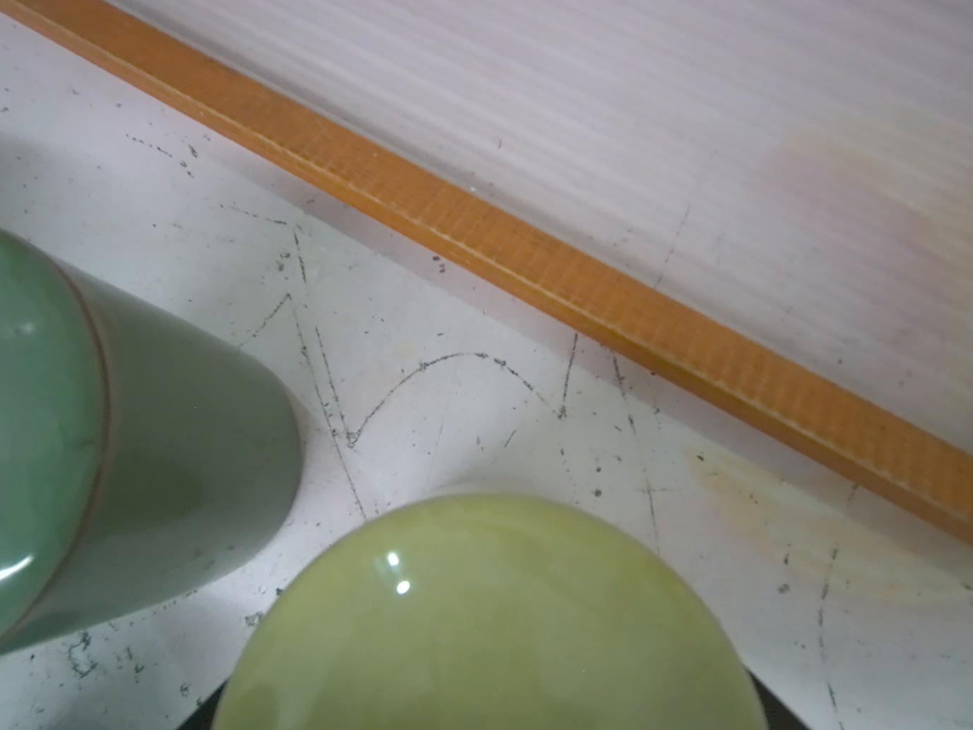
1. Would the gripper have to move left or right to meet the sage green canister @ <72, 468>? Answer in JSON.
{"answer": "left"}
